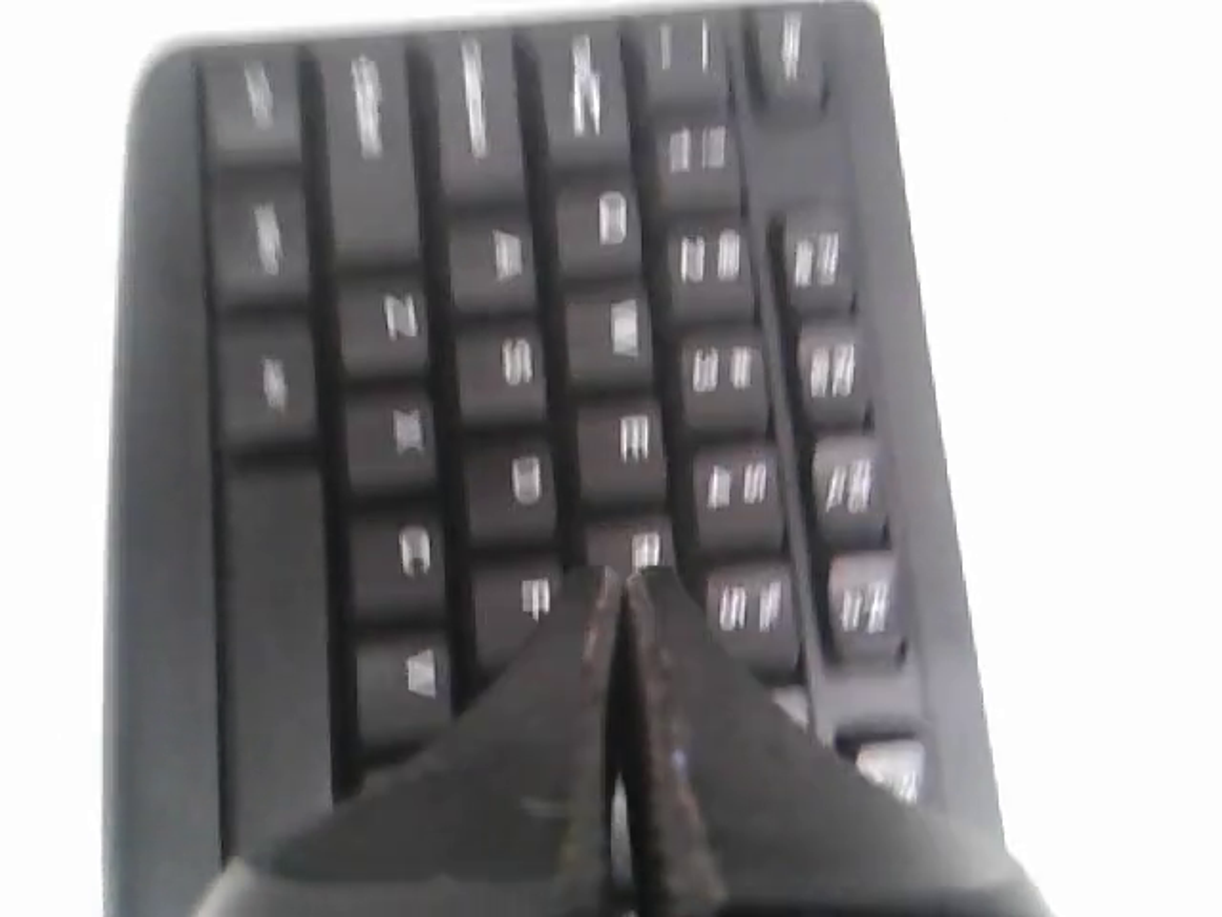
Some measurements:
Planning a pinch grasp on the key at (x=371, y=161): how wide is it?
1.4 cm
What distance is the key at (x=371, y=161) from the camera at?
16.1 cm
